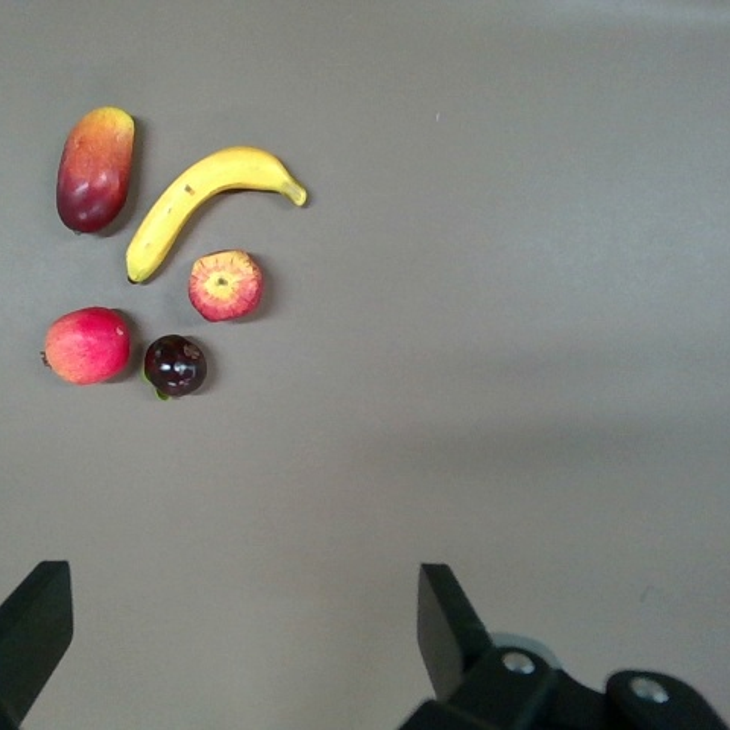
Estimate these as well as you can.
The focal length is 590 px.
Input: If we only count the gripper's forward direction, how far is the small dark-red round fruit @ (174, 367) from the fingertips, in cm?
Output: 39.7 cm.
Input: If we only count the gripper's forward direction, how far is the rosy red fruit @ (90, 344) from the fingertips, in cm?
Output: 39.0 cm.
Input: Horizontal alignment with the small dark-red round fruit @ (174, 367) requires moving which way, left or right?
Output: Left.
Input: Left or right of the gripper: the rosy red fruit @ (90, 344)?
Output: Left.
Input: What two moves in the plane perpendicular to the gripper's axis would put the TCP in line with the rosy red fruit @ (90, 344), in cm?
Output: 16.9 cm left; 5.3 cm up.
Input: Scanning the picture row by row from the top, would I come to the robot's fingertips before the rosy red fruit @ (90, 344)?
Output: No.
